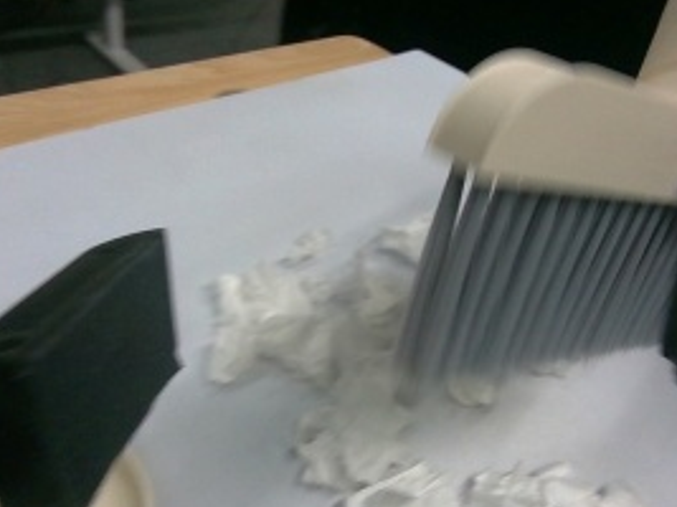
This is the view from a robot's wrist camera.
How far back from the lens is the spot at pixel 546,429 (cm)? Reply in plain English.
27.6 cm, roughly.
Guess how far the brush seen at 566,171 is from the lens. Measure in cm. Reply in plain English.
The camera is 16.3 cm from the brush seen at 566,171.
Estimate depth: the white paper scraps seen at 338,313. Measure in cm. Reply in plain English.
About 30.2 cm.
Estimate the distance that separates the white paper scraps seen at 338,313 and the brush seen at 566,171. Measure in cm. Reply in plain English.
Somewhere around 16.6 cm.
Distance of the spot at pixel 308,437 from the lens (cm)? Reply in plain English.
Its depth is about 24.8 cm.
